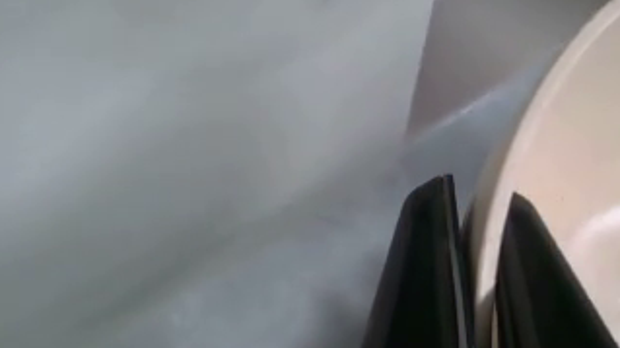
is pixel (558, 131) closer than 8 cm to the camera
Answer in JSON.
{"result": false}
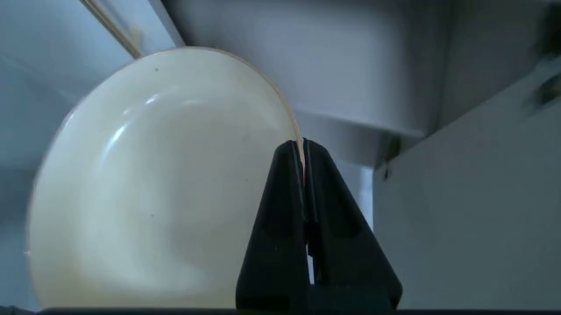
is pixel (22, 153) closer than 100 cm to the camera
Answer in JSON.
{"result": true}
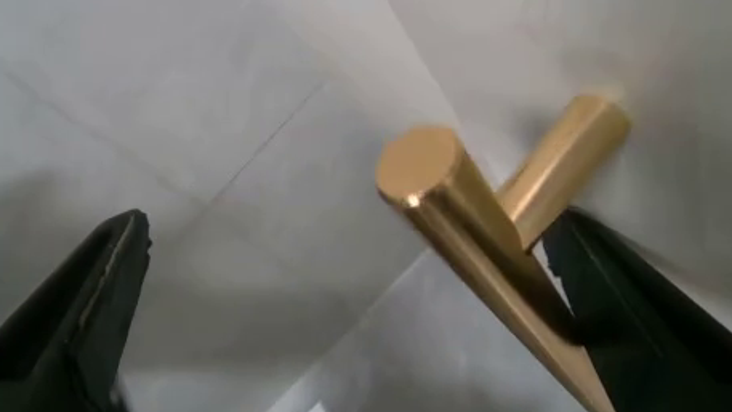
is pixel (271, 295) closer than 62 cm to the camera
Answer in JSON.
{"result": false}
